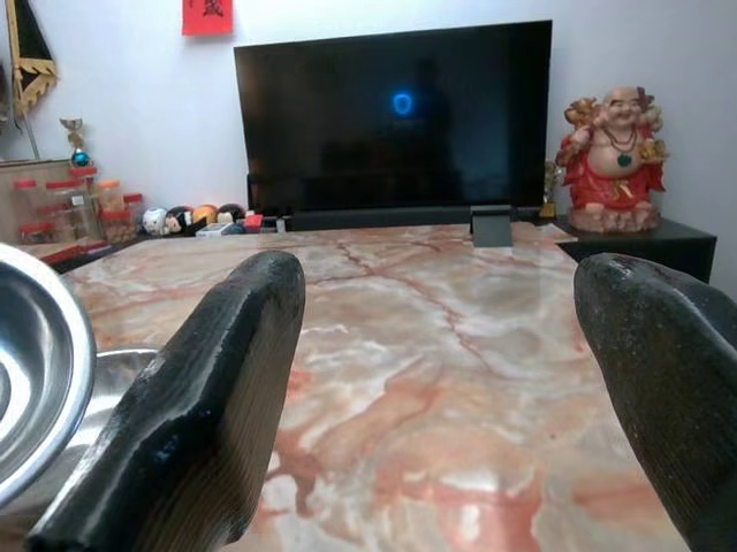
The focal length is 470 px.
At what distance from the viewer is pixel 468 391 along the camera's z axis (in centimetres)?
37.3

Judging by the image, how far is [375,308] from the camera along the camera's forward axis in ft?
1.818

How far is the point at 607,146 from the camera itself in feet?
4.863

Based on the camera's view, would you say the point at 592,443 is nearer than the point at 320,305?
Yes

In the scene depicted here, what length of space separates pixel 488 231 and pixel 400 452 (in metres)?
0.566

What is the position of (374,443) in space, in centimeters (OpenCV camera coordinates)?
(0.6, 12.1, 32.0)

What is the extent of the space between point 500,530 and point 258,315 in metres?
0.235

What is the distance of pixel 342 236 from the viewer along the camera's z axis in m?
0.947

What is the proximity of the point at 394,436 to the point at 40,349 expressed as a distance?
8.58 inches

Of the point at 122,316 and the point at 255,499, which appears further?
the point at 122,316

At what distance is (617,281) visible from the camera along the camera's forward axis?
0.082m

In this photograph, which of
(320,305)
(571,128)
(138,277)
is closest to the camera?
(320,305)

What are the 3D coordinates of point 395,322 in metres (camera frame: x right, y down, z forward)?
(0.033, 0.060, 0.513)

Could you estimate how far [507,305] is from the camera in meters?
0.539

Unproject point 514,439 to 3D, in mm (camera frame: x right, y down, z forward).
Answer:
(100, 116, 313)

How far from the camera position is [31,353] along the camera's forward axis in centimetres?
22.2

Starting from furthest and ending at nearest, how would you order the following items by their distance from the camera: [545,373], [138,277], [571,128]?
[571,128], [138,277], [545,373]

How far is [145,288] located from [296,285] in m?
0.694

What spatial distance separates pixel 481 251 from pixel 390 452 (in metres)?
0.516

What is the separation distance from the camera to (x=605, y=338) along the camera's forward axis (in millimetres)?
87

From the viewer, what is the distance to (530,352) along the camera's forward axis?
1.409 ft

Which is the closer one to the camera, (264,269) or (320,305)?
(264,269)

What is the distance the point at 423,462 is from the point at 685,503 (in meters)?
0.248
